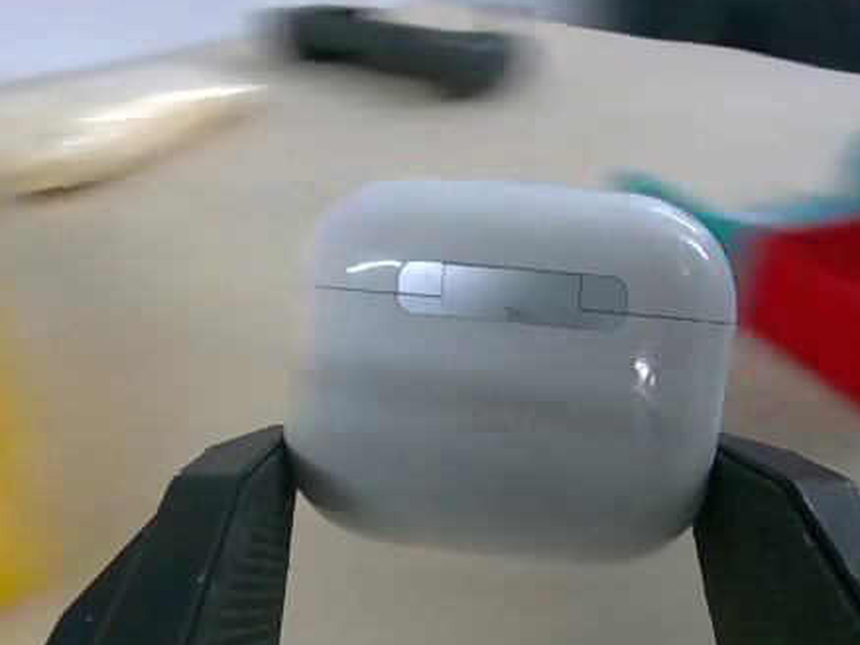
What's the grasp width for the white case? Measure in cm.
about 4.7 centimetres
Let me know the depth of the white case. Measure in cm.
about 8.6 centimetres
